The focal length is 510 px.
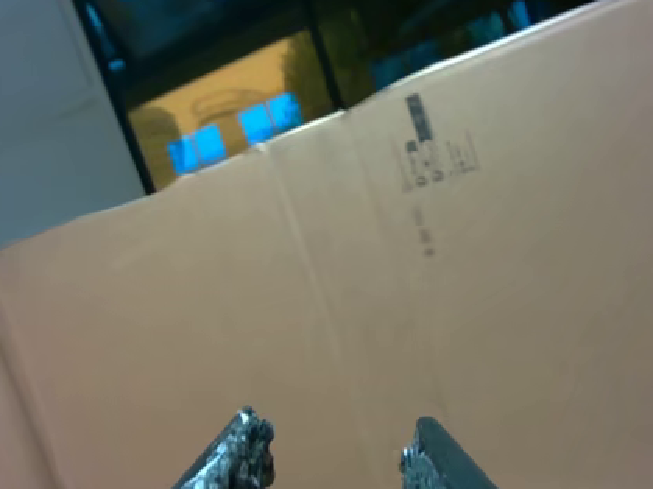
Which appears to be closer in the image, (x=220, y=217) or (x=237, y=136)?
(x=220, y=217)

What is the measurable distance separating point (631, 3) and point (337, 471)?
0.796 m

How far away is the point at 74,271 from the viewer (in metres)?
0.961

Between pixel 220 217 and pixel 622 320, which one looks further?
pixel 220 217

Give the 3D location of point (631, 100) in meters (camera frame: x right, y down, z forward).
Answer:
(0.382, -0.180, 0.616)

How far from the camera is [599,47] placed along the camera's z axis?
2.031 ft

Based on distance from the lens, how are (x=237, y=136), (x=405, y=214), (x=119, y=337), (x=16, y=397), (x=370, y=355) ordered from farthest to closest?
(x=237, y=136), (x=16, y=397), (x=119, y=337), (x=370, y=355), (x=405, y=214)

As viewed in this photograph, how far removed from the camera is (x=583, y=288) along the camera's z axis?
669 mm

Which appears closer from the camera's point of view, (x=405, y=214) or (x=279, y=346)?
(x=405, y=214)

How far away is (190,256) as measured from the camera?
86.8cm

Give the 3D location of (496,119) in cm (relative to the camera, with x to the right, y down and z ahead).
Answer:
(22.9, -16.8, 67.3)

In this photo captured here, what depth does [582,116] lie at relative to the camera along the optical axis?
25.10 inches

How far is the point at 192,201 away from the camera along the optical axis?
2.791 feet

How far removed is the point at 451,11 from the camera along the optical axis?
7.671ft

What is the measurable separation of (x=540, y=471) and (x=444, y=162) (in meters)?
0.475

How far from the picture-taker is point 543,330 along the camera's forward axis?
695mm

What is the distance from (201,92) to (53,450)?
2.144 meters

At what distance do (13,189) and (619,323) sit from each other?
11.196 ft

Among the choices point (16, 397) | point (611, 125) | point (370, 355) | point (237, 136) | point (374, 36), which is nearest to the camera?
point (611, 125)

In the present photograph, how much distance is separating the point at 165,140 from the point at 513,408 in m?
2.607

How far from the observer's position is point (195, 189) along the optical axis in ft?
2.770

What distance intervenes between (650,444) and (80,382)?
988 millimetres

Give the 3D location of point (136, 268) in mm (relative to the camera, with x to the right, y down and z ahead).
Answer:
(-337, 43, 911)
